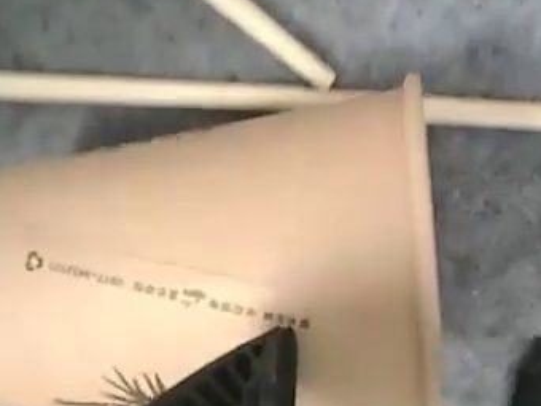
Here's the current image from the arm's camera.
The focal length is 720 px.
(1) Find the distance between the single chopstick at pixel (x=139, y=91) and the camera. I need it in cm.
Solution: 16.8 centimeters
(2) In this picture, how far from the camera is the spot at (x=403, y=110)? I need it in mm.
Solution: 115 millimeters
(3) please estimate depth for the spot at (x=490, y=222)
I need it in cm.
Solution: 17.5 centimeters
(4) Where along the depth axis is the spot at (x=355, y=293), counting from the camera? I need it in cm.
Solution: 10.9 centimeters
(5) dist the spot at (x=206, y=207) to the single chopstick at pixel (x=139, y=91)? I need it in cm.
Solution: 5.9 centimeters
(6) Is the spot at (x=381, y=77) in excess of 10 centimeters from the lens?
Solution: yes
